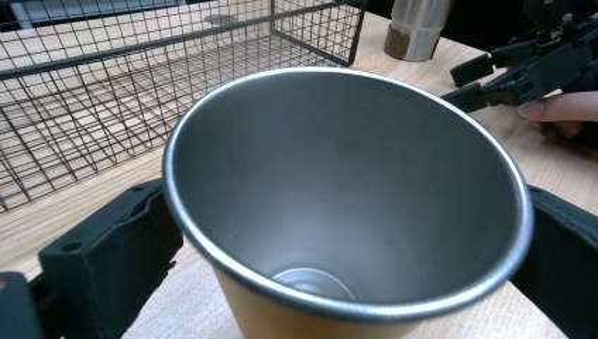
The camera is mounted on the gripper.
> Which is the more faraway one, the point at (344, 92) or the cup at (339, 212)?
cup at (339, 212)
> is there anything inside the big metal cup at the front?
no, it's empty
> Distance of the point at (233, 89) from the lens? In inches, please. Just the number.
3.3
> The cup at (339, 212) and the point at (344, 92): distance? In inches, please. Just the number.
2.0
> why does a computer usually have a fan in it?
it blows air over the hot parts so they don't overheat.
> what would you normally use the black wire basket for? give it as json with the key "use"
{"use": "holding or storing things"}
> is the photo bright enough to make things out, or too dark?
bright enough
